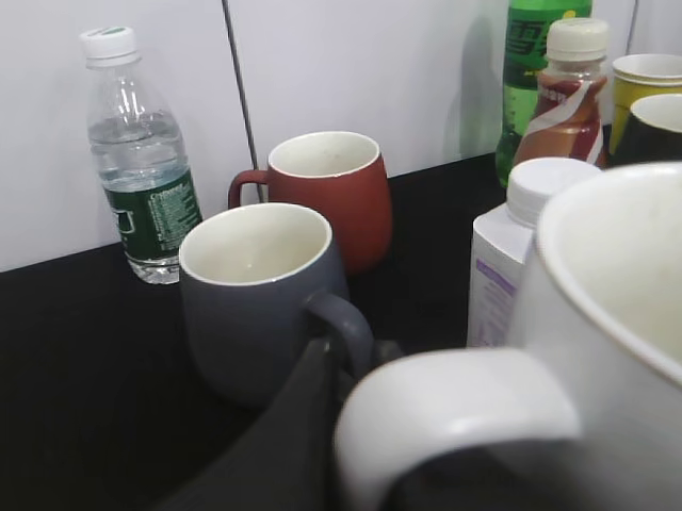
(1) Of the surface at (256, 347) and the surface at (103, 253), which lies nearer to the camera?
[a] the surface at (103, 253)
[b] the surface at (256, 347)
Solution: [b]
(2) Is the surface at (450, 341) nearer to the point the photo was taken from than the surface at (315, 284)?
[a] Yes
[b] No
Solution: [b]
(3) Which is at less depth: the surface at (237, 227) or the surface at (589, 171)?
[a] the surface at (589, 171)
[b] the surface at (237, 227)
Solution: [a]
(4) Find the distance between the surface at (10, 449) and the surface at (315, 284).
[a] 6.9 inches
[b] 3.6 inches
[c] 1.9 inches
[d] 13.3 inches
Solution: [a]
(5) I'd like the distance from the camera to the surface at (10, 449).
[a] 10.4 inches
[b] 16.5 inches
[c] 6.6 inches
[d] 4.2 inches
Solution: [a]
